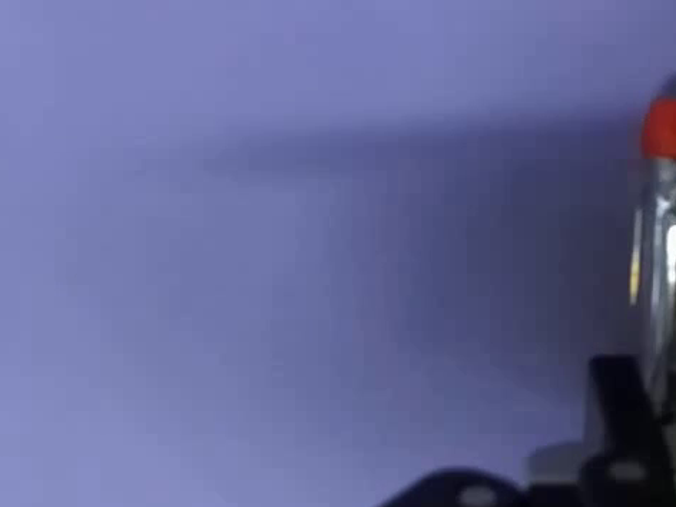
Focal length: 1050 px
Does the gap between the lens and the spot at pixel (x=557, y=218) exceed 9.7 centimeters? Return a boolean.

True

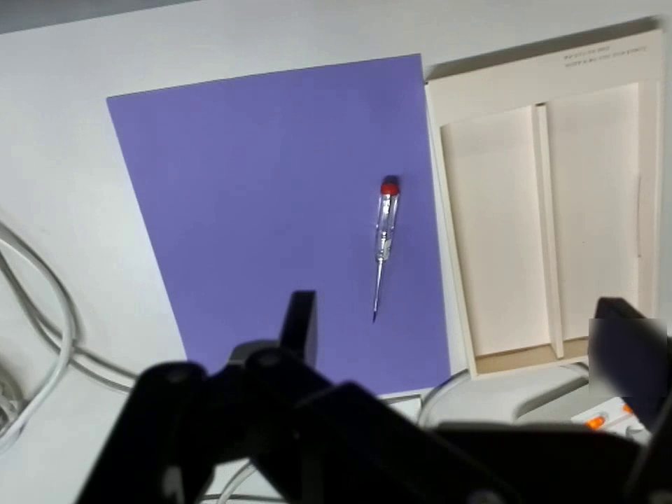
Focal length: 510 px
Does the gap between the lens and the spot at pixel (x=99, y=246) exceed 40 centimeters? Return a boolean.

True

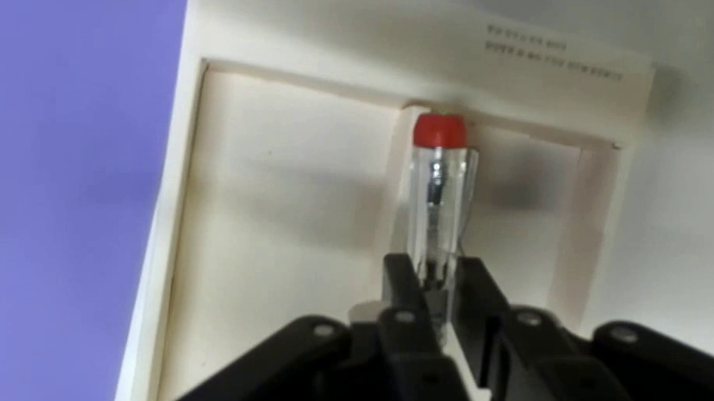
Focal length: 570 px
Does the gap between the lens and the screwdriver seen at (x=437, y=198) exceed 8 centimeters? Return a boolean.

True

